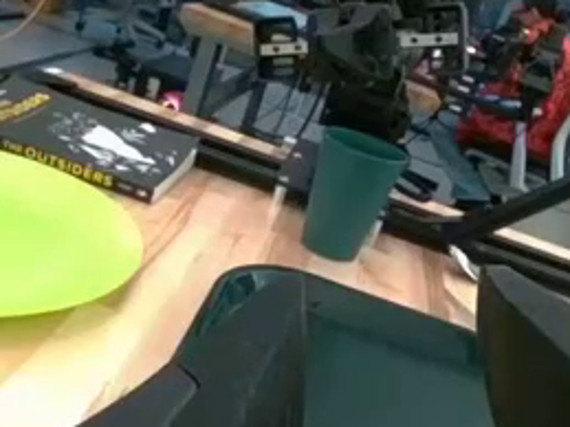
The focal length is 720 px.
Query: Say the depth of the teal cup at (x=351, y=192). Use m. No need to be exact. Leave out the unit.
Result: 0.63
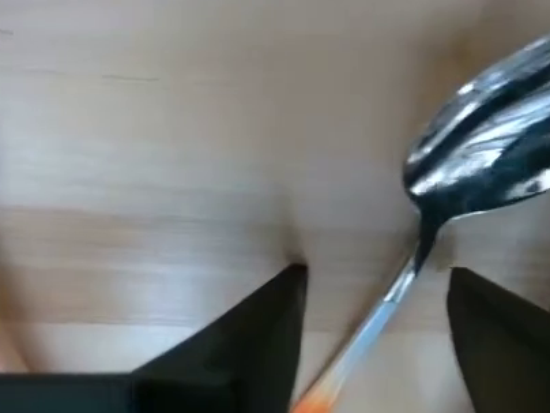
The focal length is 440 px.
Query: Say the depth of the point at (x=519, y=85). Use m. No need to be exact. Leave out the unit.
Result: 0.07
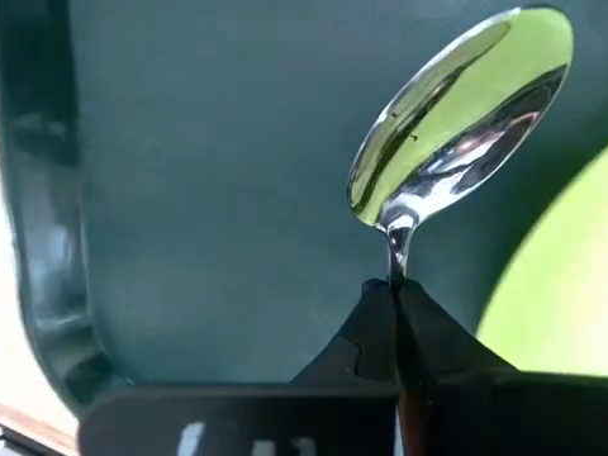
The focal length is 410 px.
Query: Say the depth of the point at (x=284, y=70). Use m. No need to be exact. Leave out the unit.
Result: 0.14
